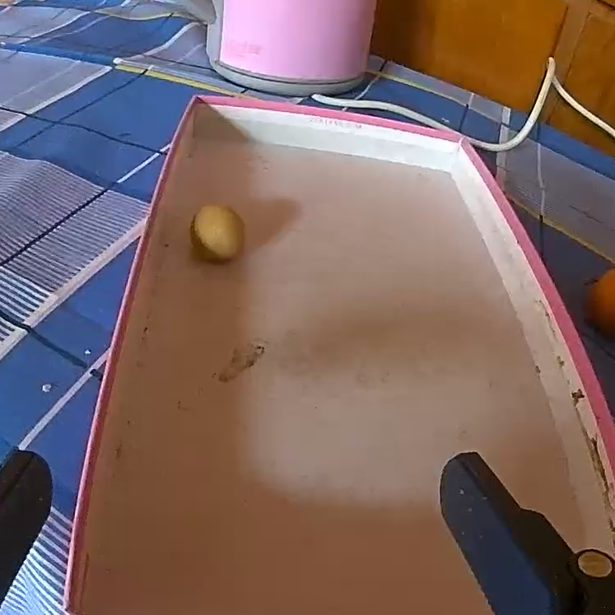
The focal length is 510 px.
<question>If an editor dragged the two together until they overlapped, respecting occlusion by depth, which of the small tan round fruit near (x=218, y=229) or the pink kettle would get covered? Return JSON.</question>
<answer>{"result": "the pink kettle"}</answer>
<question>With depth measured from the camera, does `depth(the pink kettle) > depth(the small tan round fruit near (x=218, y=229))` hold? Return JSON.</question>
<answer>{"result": "yes"}</answer>
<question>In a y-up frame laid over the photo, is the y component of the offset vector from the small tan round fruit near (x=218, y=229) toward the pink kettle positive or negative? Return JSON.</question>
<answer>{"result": "positive"}</answer>
